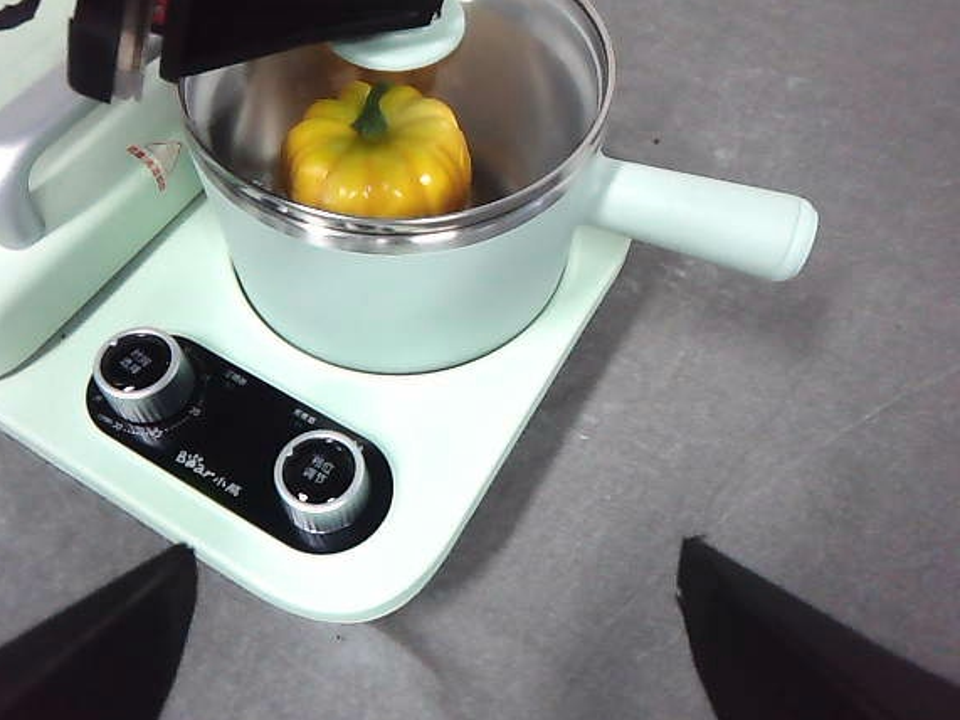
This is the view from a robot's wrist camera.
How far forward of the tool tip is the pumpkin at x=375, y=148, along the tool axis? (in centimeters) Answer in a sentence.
In the pointing direction, the distance still to close between the jaws and the pumpkin at x=375, y=148 is 21.9 cm.
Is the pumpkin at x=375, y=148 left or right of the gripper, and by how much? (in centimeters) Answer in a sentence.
Measured left/right from the fingertips, the pumpkin at x=375, y=148 sits 2.5 cm to the left.
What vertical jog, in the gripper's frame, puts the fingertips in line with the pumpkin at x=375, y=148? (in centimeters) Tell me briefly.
Go 5.0 cm up.
